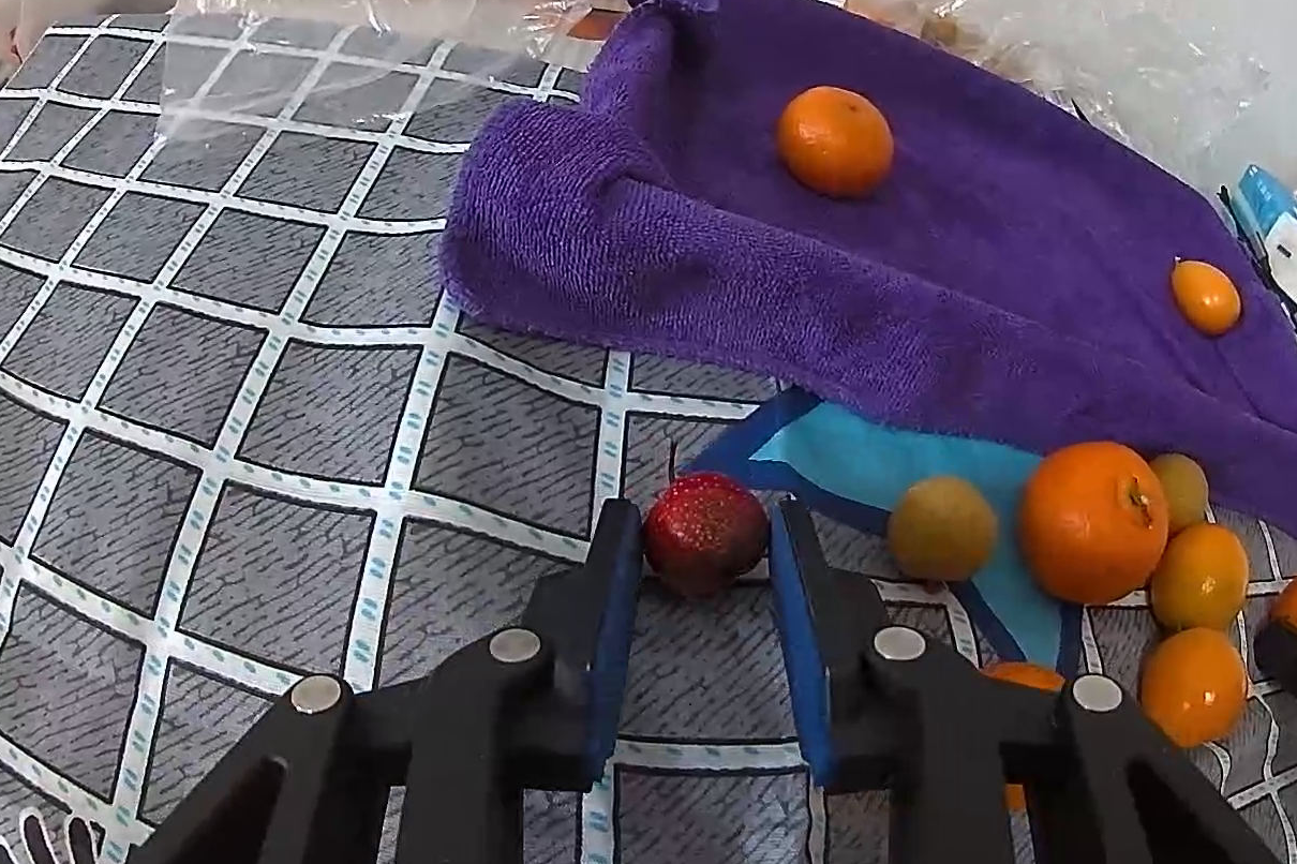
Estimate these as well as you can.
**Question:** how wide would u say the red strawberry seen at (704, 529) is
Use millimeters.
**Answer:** around 21 mm

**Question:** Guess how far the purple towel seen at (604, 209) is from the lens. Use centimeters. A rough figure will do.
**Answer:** around 14 cm

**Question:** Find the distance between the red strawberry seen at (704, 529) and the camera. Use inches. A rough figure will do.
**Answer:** around 4 in

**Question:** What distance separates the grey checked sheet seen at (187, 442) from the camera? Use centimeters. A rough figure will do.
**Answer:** around 11 cm

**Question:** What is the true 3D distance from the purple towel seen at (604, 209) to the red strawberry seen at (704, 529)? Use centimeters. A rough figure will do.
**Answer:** around 7 cm

